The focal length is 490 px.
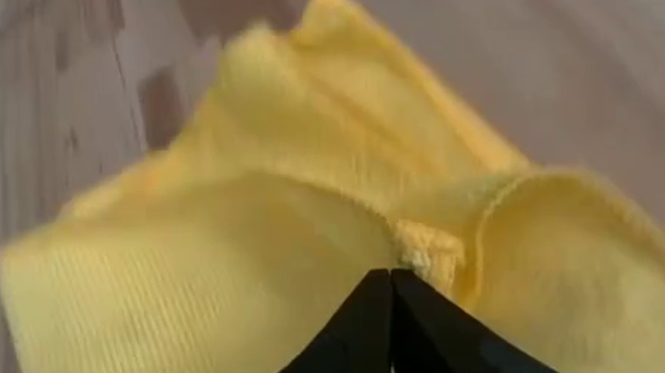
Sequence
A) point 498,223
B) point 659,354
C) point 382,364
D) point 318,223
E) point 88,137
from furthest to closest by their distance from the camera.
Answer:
point 88,137, point 318,223, point 498,223, point 659,354, point 382,364

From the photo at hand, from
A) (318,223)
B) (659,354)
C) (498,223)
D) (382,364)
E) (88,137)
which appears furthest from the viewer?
(88,137)

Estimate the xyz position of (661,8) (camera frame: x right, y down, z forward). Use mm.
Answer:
(97, -53, 142)

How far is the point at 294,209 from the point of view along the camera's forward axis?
153 millimetres

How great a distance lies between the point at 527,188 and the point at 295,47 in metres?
0.098

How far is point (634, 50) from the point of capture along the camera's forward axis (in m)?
0.140

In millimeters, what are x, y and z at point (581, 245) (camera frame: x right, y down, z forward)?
(63, 15, 119)

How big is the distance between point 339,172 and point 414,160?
0.077ft

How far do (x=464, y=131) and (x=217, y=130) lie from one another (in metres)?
0.087

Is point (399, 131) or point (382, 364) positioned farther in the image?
point (399, 131)

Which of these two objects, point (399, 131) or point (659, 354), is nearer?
point (659, 354)

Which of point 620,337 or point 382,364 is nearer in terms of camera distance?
point 382,364

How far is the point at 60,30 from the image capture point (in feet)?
0.864

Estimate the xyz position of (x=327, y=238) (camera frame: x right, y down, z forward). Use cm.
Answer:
(-0.1, 1.6, 14.6)

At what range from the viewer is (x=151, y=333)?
0.495ft

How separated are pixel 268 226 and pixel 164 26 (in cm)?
12.9

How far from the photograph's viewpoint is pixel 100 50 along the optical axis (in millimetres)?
242

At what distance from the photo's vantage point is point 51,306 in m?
0.164

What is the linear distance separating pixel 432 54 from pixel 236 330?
0.361 ft

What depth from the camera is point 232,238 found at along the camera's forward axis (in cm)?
15.8

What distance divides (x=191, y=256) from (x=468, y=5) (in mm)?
127

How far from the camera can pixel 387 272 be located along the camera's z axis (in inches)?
4.05

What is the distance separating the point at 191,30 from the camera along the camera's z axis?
221 millimetres
